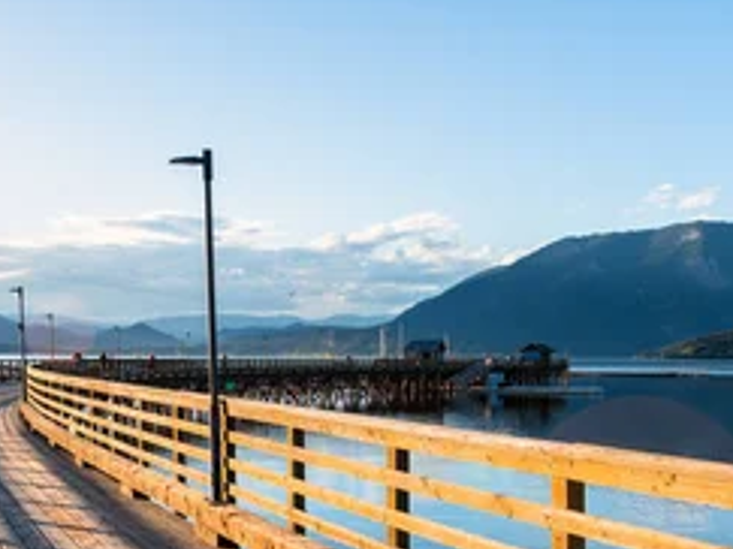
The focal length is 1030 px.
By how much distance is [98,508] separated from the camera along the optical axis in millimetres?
11010

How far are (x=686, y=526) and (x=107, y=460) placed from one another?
60.3 ft

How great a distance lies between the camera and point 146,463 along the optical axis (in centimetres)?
1207

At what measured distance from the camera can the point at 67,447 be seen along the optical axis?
16.8 metres

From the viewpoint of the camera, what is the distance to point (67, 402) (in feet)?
59.9

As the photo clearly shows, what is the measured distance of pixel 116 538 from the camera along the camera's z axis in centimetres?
916

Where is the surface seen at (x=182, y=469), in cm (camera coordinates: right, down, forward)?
(-196, 208, 1064)

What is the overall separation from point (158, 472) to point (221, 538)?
3.04m

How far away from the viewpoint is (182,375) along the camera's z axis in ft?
229

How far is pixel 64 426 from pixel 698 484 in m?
15.2

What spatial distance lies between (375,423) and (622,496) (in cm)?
2894

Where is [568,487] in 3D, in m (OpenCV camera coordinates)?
(0.91, 0.98, 4.74)

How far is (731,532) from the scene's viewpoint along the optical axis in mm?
26913

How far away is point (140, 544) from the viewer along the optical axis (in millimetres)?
8946

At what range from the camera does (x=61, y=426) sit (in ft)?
59.2

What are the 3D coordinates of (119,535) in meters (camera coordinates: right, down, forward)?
(-2.34, 2.47, 9.32)
